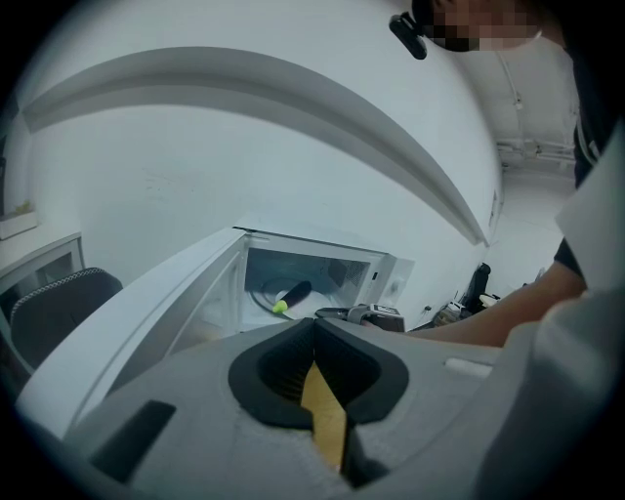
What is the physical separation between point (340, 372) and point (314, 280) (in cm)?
47.9

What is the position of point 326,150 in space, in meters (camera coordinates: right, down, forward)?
(0.055, -0.394, 0.531)

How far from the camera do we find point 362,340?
0.233ft

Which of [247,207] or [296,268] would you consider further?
[296,268]

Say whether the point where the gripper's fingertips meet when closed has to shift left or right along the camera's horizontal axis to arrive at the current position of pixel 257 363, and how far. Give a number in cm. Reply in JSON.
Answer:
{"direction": "left", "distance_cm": 3.3}

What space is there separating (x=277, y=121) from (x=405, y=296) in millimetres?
1401

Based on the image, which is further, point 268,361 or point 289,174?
point 289,174

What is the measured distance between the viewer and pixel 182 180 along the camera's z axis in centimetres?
38.7

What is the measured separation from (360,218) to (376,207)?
0.11m

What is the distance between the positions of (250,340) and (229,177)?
54.7 centimetres

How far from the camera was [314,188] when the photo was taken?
566 millimetres

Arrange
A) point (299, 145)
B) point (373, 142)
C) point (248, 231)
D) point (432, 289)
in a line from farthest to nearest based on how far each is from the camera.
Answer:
point (432, 289), point (373, 142), point (299, 145), point (248, 231)

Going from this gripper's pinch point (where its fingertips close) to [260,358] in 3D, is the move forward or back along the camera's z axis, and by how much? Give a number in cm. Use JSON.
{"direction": "back", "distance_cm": 5.3}

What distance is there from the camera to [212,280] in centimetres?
10.7

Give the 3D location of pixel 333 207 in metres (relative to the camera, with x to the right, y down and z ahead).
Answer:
(0.088, -0.175, 0.618)

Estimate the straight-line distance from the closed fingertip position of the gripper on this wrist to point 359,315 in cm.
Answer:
17.3

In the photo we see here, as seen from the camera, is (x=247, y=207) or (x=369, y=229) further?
(x=369, y=229)

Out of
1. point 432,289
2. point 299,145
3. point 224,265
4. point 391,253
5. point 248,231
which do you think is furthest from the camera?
point 432,289

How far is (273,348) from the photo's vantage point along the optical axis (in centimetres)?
6.6

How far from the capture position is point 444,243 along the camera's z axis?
3.579 ft

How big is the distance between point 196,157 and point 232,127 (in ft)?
0.54

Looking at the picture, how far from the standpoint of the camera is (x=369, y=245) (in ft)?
1.23

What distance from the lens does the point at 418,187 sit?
0.76m

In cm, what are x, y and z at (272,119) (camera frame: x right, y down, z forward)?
(-14.6, -47.2, 42.9)

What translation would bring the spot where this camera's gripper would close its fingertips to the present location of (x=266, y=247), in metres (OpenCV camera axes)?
(-0.088, -0.054, 0.136)

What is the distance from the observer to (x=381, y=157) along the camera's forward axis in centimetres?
62.2

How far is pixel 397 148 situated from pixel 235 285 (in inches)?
34.60
